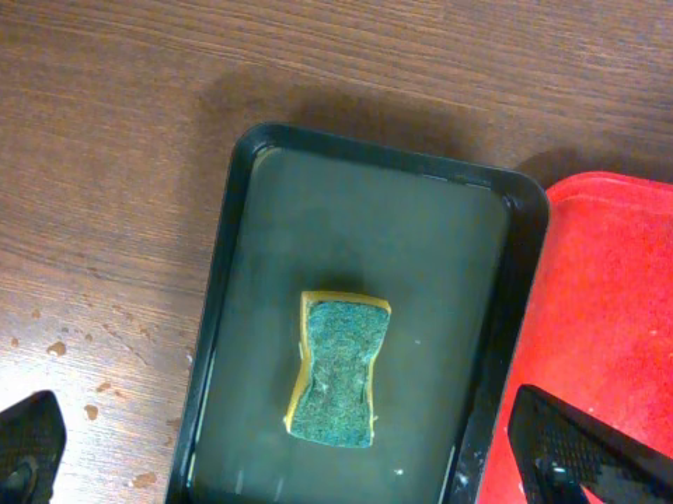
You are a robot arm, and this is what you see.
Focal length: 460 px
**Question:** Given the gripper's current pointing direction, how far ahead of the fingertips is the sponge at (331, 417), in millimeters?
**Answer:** 141 millimeters

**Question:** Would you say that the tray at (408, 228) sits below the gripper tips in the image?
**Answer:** no

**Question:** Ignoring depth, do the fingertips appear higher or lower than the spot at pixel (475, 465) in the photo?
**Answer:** higher

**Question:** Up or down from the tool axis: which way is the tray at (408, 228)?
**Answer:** down

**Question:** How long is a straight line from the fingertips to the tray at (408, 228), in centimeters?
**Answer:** 22.9 centimeters

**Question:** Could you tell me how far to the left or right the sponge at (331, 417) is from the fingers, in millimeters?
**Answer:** 26 millimeters to the right

